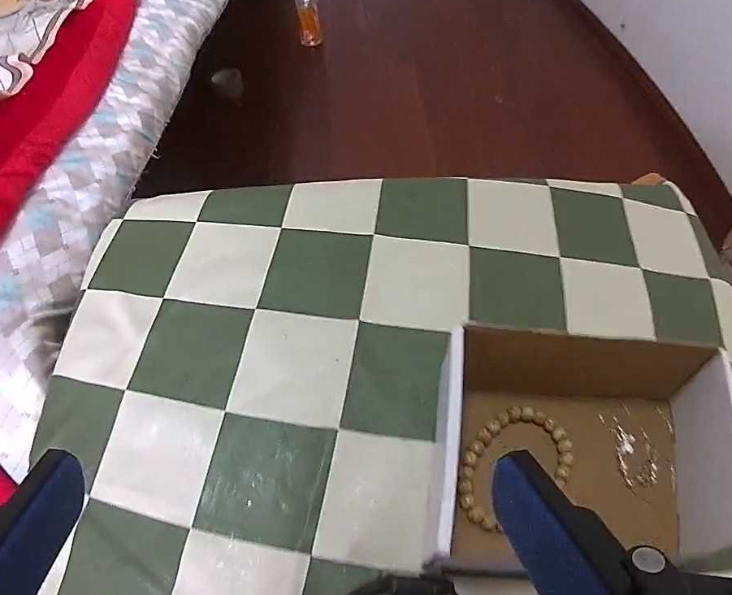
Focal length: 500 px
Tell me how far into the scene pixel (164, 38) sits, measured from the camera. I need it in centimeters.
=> ~65.3 cm
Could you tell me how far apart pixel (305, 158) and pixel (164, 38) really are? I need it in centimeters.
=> ~51.4 cm
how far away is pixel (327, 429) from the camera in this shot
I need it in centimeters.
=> ~30.6 cm
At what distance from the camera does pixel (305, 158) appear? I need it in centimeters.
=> ~113.5 cm
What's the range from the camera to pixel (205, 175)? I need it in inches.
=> ~43.6 in
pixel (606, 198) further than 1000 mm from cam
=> no
